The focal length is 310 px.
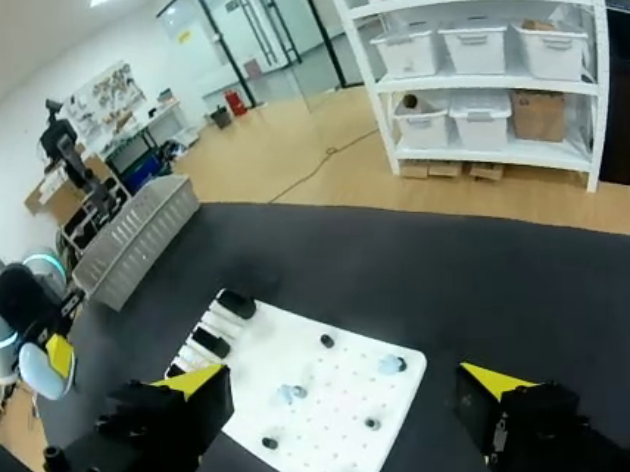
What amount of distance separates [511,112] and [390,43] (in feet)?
2.24

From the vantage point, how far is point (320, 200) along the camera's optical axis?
6.208 feet

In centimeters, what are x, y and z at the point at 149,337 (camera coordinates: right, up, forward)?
(-27.7, -15.8, 44.0)

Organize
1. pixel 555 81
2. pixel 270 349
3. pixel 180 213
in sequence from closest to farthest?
pixel 270 349 < pixel 180 213 < pixel 555 81

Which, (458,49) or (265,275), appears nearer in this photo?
(265,275)

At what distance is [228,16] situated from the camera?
3.27 metres

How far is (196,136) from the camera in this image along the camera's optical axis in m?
4.19

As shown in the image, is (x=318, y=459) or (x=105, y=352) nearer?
(x=318, y=459)

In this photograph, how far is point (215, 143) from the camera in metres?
3.68

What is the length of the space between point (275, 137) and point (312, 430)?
2.97 m

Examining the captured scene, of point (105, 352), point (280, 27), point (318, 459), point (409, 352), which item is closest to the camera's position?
point (318, 459)

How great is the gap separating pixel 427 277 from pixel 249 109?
4501 millimetres

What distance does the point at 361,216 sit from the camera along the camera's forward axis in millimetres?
437

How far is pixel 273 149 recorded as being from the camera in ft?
9.11

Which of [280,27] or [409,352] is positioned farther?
[280,27]

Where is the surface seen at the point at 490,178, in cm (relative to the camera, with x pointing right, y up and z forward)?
(89.8, 31.6, 141.4)

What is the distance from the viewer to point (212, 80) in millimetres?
4147

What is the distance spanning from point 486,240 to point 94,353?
2.295 ft

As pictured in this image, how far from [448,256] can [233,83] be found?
181.53 inches

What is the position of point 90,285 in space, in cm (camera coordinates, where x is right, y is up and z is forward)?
(-55.5, -10.6, 61.0)

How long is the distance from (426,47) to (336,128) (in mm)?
1454

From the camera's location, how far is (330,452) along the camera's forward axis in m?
0.22

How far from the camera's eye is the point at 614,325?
0.591 feet
